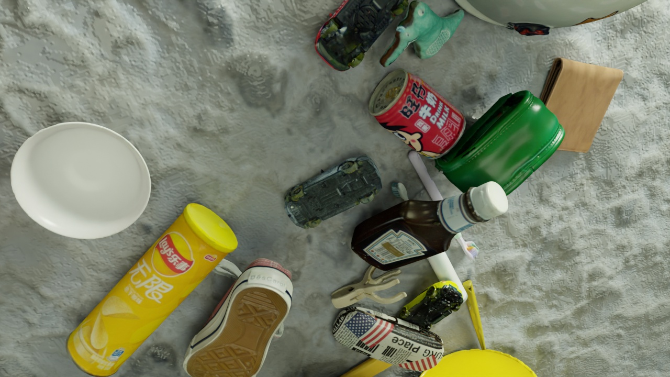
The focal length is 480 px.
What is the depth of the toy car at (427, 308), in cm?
67.3
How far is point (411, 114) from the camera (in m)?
0.508
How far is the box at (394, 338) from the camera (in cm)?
67.4
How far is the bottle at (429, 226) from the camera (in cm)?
55.1
